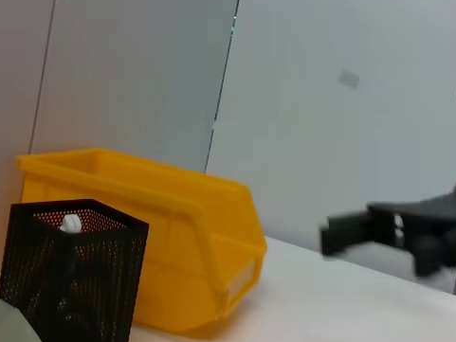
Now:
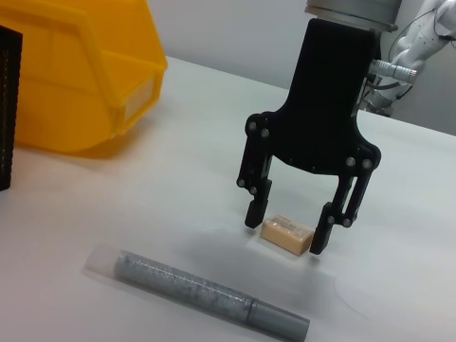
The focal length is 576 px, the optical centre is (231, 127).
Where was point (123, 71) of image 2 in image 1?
[227, 253]
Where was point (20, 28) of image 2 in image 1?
[146, 218]
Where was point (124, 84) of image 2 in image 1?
[227, 266]
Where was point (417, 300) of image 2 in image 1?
out of view
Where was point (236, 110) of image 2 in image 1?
[333, 293]
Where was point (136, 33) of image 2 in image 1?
[240, 219]
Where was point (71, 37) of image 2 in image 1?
[186, 225]
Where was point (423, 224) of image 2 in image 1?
out of view
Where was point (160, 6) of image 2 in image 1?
[260, 189]
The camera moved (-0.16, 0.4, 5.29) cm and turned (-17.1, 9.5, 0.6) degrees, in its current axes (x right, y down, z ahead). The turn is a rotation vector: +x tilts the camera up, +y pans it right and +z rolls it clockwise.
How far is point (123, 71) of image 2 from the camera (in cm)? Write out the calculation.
Match in image 1: (227, 253)
Lens distortion: small
With the camera's turn undone = (227, 253) rotated by (17.1, -9.5, -0.6) degrees = (131, 80)
Parallax in y = 80 - 71 = 9 px, too small to triangulate
Depth ~ 54.8 cm
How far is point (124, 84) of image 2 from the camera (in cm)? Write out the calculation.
Match in image 1: (227, 266)
Lens distortion: small
With the camera's turn undone = (227, 266) rotated by (17.1, -9.5, -0.6) degrees = (132, 92)
Parallax in x = 132 - 124 = 8 px, too small to triangulate
Depth ~ 54.9 cm
